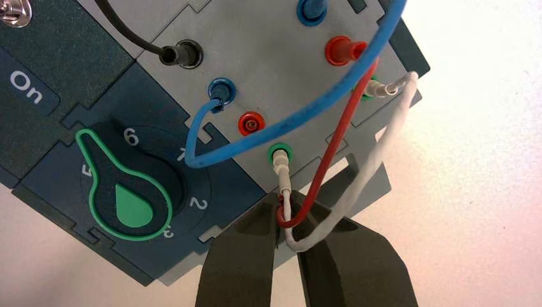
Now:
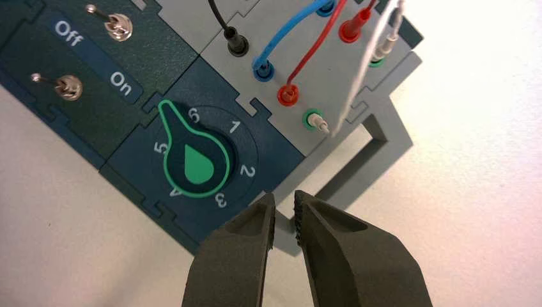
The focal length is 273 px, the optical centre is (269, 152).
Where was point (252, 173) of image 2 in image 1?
[203, 205]
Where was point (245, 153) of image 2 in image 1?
[195, 185]
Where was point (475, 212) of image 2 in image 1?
[439, 224]
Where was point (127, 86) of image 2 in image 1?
[36, 92]
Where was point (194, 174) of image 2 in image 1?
[129, 217]
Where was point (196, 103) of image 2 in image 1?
[134, 122]
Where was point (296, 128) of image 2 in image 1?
[258, 163]
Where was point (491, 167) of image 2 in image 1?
[466, 184]
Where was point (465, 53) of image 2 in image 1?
[472, 61]
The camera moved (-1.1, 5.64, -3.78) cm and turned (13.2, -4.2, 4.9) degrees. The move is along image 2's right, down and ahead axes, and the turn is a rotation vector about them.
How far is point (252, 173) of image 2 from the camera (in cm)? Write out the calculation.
Same point in image 1: (203, 205)
Lens distortion: small
With the camera's turn undone = (203, 205) rotated by (-13.2, 4.2, -4.9) degrees = (227, 278)
Shift in y = 278 - 173 = 105 px
Pixels from centre = 278 - 152 = 126 px
Depth = (focal length * move down - pixels from centre * move ahead) / shift = (273 * 5.64 - 126 * (-3.78)) / 105 = (1539.72 - (-476.28)) / 105 = 2016 / 105 = 19.2 cm
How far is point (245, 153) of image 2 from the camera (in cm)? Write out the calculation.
Same point in image 1: (195, 185)
Lens distortion: small
With the camera's turn undone = (195, 185) rotated by (-13.2, 4.2, -4.9) degrees = (218, 256)
Shift in y = 256 - 153 = 103 px
Pixels from centre = 256 - 152 = 104 px
Depth = (focal length * move down - pixels from centre * move ahead) / shift = (273 * 5.64 - 104 * (-3.78)) / 103 = (1539.72 - (-393.12)) / 103 = 1932.84 / 103 = 18.8 cm
